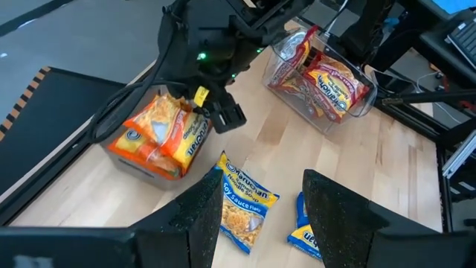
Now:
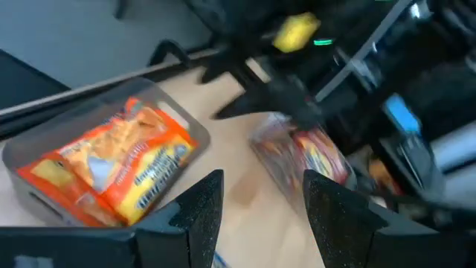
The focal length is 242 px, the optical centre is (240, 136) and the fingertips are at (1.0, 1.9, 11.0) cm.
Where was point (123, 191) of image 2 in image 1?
[176, 144]
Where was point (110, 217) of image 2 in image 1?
[170, 165]
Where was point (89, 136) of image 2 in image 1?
[148, 107]
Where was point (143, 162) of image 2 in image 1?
[186, 123]
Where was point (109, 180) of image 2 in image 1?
[166, 136]
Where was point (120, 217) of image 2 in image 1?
[177, 162]
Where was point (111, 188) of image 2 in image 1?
[168, 142]
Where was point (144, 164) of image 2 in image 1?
[187, 124]
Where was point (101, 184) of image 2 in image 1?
[162, 139]
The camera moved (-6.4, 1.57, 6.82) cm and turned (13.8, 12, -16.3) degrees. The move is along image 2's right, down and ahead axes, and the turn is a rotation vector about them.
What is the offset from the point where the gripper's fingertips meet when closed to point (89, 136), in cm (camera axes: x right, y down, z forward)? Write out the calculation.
Match in image 1: (148, 107)
Lens distortion: small
Without the rotation = (148, 107) rotated by (-13.8, -12, 16.3) degrees = (91, 130)
Shift in y = 130 - 136 = -6 px, too small to triangulate
Depth by eye: about 25.2 cm
Right of the camera: about -15.9 cm
Down from the camera: about 0.0 cm
From the fingertips = (right, down, depth) - fingertips = (-15.9, 0.0, 25.2) - (1.0, 1.9, 11.0) = (-16.9, -1.9, 14.2) cm
Would closing now pinch that exact spot? no
